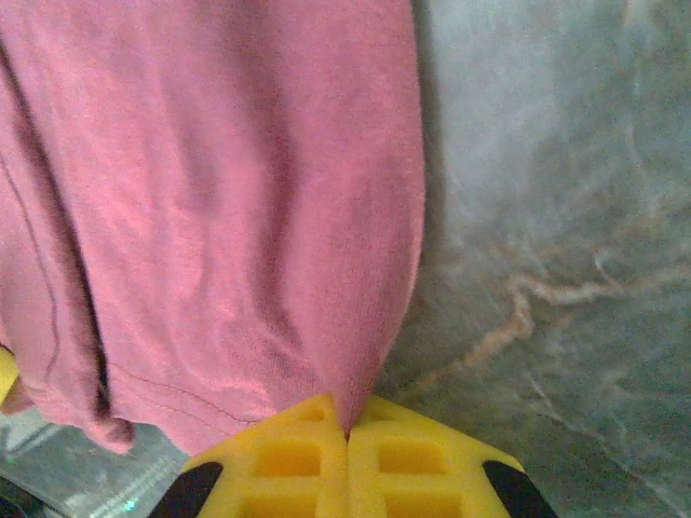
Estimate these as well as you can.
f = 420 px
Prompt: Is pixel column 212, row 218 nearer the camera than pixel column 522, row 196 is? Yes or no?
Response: No.

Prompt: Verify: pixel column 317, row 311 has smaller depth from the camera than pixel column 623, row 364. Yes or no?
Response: No.

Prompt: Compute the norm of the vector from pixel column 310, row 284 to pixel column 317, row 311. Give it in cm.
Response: 0.6cm

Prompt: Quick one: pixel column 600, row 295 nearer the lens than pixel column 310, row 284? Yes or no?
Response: Yes.

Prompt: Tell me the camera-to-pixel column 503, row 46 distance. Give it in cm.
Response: That's 6.1cm.

